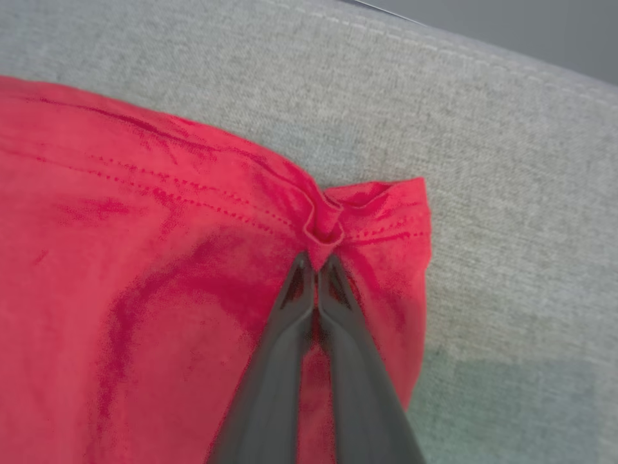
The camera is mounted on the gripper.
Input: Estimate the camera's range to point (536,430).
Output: 0.09 m
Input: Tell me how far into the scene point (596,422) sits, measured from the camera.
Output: 0.09 m
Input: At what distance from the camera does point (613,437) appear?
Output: 0.09 m
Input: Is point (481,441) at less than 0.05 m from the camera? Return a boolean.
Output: False
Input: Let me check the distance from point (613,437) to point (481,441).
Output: 0.04 m
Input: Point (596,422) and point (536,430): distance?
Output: 0.02 m
